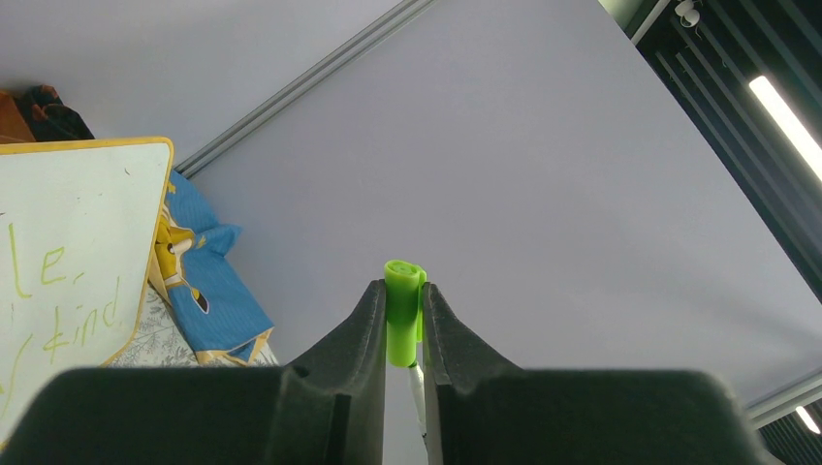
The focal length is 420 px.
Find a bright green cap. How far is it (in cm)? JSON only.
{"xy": [403, 273], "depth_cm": 14.4}
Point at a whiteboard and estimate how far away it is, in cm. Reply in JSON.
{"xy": [80, 194], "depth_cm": 35.3}
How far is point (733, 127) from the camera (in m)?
2.32
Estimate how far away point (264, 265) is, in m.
0.93
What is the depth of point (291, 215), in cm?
92.2
